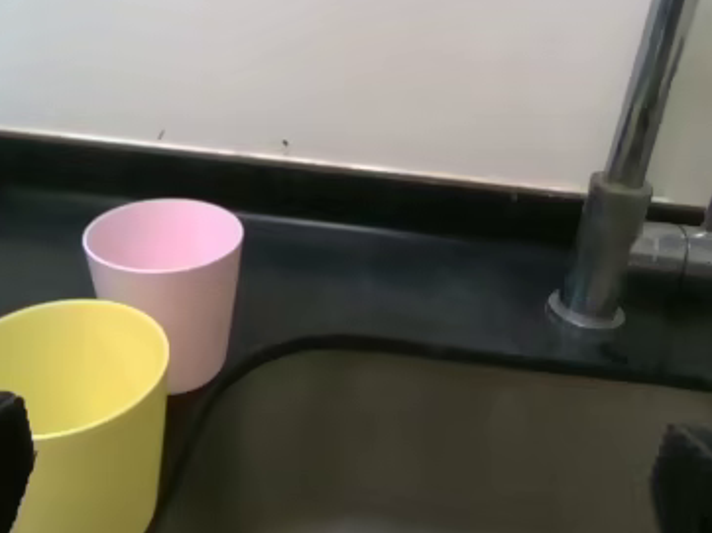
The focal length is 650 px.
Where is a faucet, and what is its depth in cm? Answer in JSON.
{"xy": [622, 242], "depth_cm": 39.6}
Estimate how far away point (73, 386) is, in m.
0.266
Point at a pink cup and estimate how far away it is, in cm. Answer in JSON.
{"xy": [162, 242], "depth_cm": 33.8}
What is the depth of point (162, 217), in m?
0.337
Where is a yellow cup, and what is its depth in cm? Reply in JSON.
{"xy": [75, 355], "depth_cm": 26.4}
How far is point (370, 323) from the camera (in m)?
0.402
